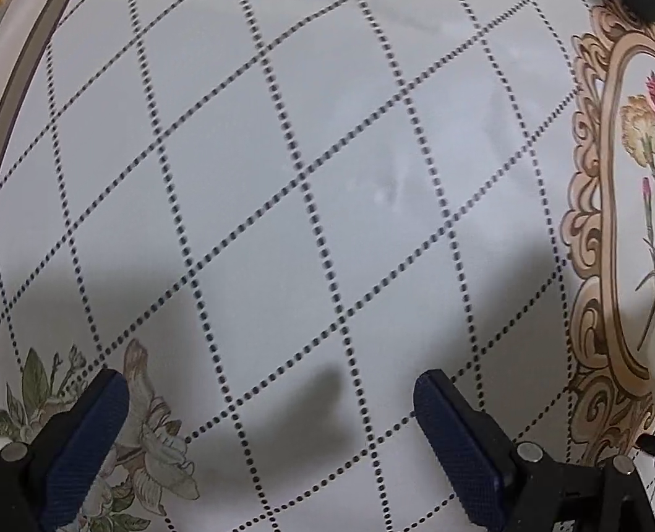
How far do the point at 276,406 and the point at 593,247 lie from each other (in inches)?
11.06

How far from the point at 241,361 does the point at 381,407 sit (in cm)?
10.2

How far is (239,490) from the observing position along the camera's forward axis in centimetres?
24.5

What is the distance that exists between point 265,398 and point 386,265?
0.120 metres

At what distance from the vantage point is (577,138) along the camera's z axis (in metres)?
0.259

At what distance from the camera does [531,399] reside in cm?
26.1

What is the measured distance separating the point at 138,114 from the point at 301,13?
0.144 meters

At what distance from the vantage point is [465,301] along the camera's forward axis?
9.99 inches

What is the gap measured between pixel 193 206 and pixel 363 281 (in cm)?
12.3

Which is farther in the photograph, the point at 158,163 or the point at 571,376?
the point at 571,376

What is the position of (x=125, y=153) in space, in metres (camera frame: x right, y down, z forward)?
(-0.142, -0.082, 0.235)

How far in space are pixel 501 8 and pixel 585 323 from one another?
0.895 feet

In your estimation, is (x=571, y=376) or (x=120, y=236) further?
(x=571, y=376)

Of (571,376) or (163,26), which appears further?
(571,376)

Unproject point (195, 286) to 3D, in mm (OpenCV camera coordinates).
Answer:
(-87, 14, 241)

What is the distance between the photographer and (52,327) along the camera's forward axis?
0.234 metres

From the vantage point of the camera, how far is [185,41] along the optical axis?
0.235m

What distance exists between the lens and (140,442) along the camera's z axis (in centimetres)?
23.9

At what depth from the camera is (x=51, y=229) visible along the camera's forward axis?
0.762 ft

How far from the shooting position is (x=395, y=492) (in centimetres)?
25.3

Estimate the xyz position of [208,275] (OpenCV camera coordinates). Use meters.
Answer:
(-0.078, 0.006, 0.241)
